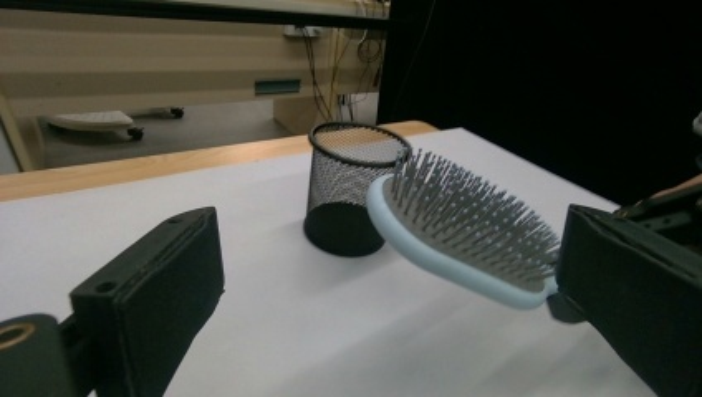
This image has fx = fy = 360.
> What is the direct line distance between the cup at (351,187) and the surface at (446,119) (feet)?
4.9 feet.
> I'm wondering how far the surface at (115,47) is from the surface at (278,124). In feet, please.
3.4 feet.
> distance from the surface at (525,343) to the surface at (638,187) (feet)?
3.6 feet.
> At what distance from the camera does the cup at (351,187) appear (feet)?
1.0 feet.
